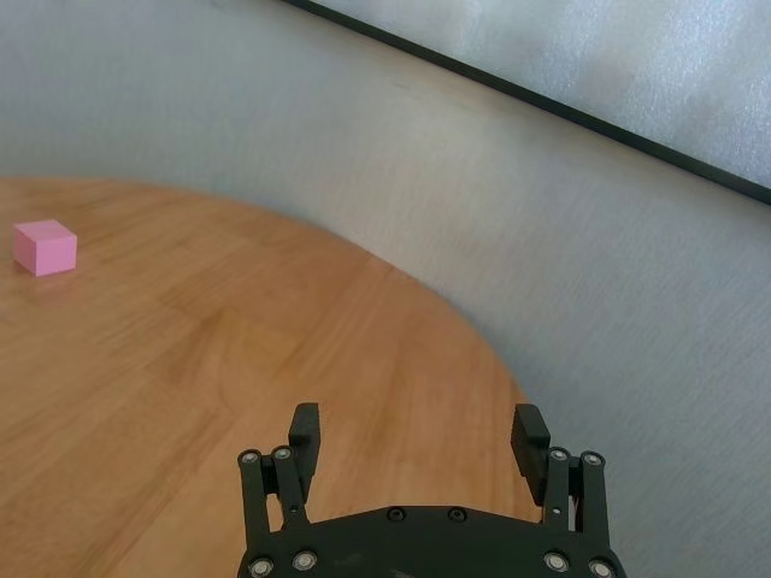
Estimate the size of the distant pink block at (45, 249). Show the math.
True size ≈ 4.4 cm
Edges: (45, 220), (45, 275)
Apparent size = 275 - 220 = 55 px
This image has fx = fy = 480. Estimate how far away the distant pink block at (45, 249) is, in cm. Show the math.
Distance = focal length * true size / apparent size = 480 * 4.4 / 55 = 38.4 cm
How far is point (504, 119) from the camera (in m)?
0.507
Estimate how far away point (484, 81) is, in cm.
47.8
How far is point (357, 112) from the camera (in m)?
0.583
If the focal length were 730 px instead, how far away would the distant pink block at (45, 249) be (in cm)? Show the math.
Distance = focal length * true size / apparent size = 730 * 4.4 / 55 = 58.4 cm
